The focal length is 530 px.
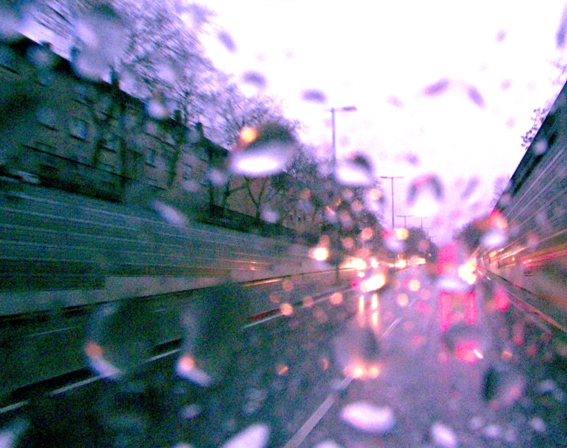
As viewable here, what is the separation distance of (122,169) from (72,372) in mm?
45078

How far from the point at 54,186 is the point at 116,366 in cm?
1476

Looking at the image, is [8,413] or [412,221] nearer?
[8,413]

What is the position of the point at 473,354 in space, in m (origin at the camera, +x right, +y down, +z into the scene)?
(2.92, 2.00, 7.76)

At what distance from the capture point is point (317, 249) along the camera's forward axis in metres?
56.1

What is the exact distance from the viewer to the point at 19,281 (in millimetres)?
20242

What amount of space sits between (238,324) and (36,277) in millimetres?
10970

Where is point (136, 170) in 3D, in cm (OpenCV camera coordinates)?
(-1201, -451, 5319)

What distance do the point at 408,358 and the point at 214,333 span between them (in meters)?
4.75

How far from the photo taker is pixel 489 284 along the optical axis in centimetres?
2629

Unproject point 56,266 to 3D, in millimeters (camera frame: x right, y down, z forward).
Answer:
(-7530, 1536, 21922)

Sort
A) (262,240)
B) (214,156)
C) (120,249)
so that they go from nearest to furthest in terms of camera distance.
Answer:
(120,249) → (262,240) → (214,156)

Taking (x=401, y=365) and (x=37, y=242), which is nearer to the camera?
(x=401, y=365)

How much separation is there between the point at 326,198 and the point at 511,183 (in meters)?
46.9

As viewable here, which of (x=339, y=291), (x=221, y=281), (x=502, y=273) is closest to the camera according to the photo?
(x=339, y=291)

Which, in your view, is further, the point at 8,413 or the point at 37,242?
the point at 37,242

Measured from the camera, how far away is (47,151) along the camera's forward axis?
44.4 meters

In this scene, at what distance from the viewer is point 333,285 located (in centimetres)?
2589

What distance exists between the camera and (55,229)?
72.1 ft

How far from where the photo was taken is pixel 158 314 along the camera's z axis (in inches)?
1094

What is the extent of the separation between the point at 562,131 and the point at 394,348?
23.7ft

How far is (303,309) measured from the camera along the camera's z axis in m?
16.4

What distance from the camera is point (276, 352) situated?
9140mm
